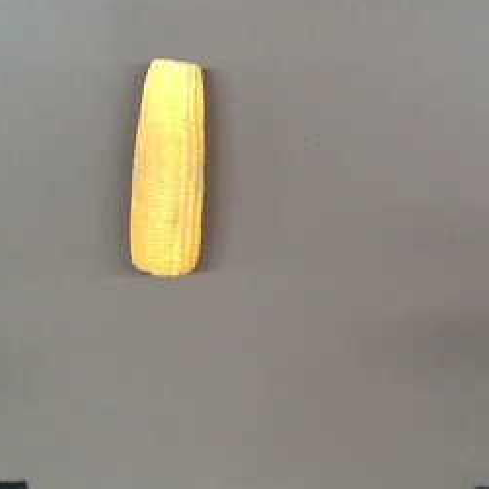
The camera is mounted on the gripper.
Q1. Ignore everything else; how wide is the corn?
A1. I'd estimate 1.8 inches.

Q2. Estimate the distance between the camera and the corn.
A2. Close to 20.7 inches.

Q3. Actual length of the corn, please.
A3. Around 6.0 inches, longest side.

